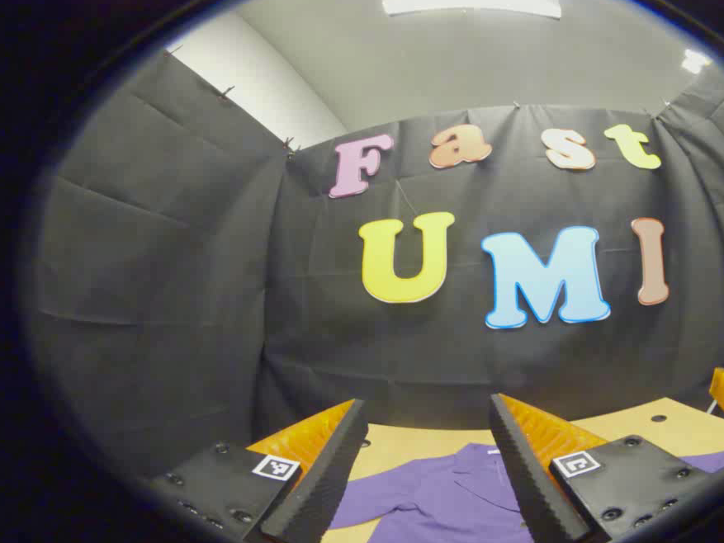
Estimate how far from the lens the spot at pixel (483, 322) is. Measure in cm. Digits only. 75.9
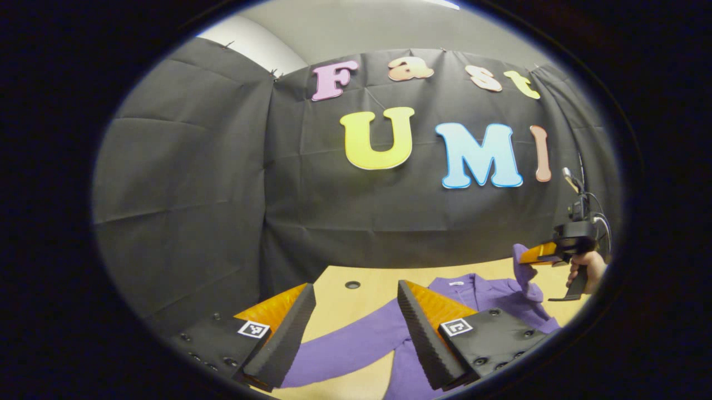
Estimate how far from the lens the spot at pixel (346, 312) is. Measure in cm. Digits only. 47.7
